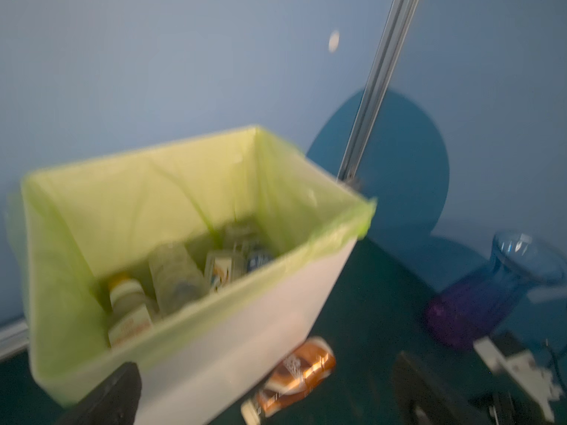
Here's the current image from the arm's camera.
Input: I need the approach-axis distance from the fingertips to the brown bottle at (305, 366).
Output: Around 0.193m
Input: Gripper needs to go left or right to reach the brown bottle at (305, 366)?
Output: Right
